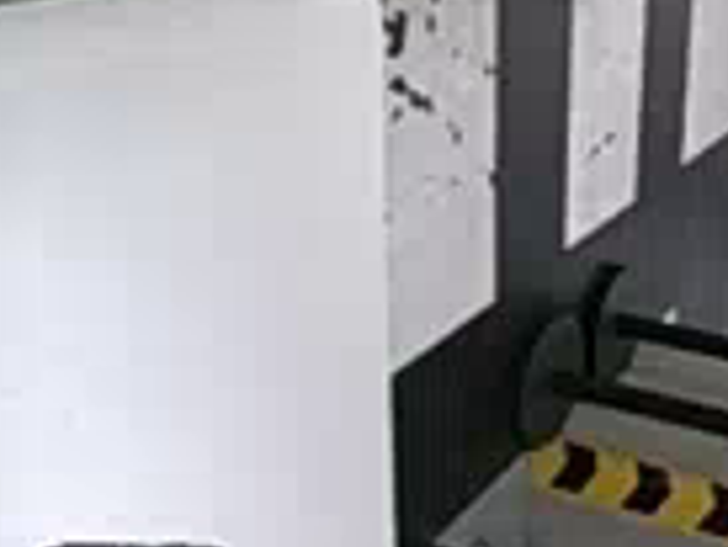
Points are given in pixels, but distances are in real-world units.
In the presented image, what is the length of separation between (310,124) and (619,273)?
8.071 feet

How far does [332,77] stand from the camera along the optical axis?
633 mm

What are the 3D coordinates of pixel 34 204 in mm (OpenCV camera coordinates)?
(-125, -28, 501)

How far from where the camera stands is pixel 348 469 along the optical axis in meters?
0.728

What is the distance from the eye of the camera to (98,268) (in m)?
0.534

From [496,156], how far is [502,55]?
20.6 cm

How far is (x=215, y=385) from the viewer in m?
0.614

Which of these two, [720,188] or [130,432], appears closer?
[130,432]

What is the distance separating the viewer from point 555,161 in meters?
2.574

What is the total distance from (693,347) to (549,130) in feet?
2.511

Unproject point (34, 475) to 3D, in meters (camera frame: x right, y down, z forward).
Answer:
(-0.131, 0.083, 0.534)

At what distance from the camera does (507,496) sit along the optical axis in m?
2.738

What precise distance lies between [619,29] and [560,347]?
77.9 cm

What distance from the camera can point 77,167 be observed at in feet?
1.684

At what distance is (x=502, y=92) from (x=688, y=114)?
3.628ft

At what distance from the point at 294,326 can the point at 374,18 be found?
0.571ft

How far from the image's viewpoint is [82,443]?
55.1 cm

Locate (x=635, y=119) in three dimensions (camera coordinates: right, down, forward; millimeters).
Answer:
(689, -395, 2879)

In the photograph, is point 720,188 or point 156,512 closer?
point 156,512

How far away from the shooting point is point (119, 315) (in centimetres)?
55.2
